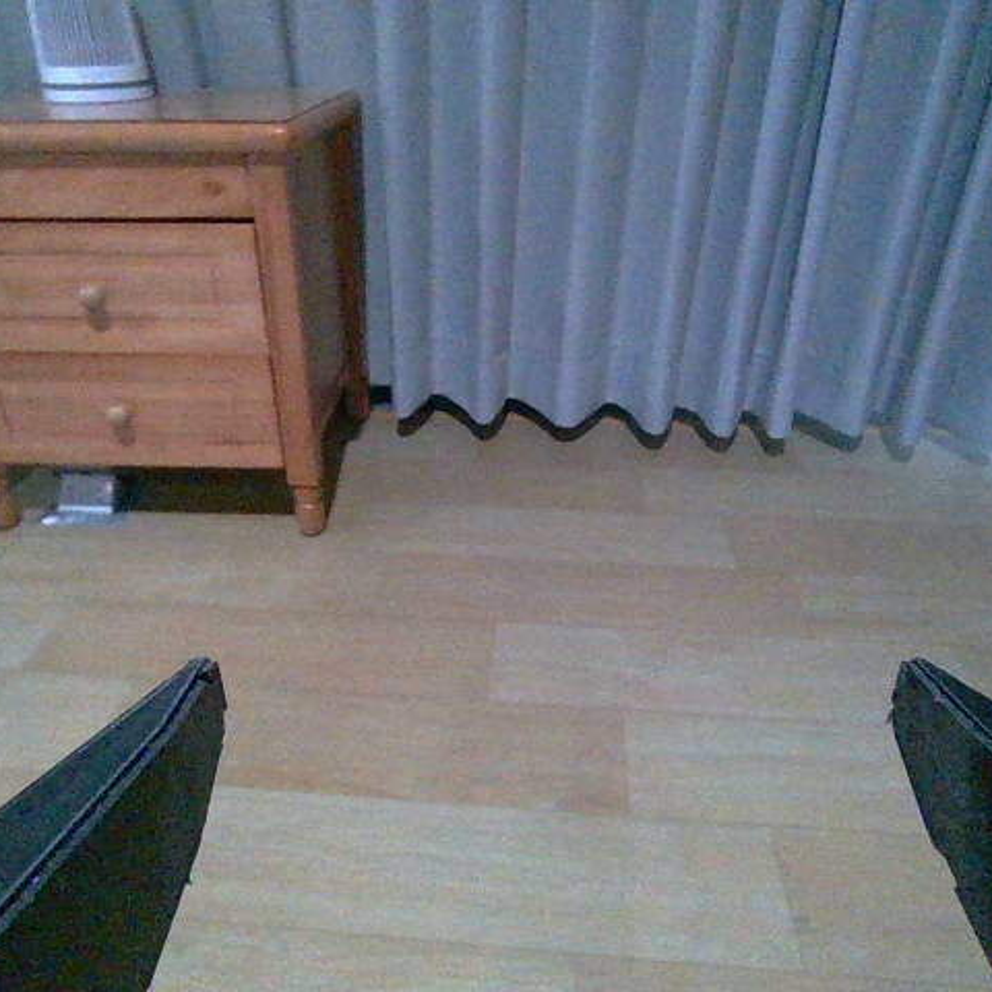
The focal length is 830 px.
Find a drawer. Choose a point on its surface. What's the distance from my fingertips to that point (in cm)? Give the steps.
Where the fingertips would meet: at (550, 690), depth ≈ 10.0 cm
Drawer: at (15, 288), depth ≈ 90.3 cm
Forward = object depth − fingertip depth = 90.3 − 10.0 = 80.3 cm
Right of the fingertips ≈ -52.9 cm
Down from the fingertips ≈ -26.3 cm
Total distance = √(forward² + right² + down²) = √(80.3² + (-52.9)² + (-26.3)²) = 99.7 cm
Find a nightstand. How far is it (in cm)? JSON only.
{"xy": [129, 277], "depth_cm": 89.2}
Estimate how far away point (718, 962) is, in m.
0.609
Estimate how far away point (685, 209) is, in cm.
104.4
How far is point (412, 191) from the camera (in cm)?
107.5
